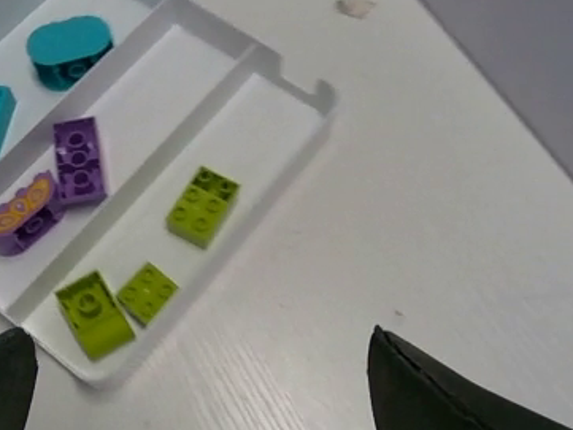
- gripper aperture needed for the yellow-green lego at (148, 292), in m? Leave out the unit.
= 0.034
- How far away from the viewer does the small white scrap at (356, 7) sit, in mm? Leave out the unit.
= 508
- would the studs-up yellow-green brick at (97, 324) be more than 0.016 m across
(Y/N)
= Y
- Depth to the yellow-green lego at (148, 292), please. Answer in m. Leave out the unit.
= 0.398
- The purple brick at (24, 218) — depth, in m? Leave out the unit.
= 0.405
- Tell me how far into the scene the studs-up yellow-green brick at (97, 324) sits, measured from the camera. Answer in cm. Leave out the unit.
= 39.2
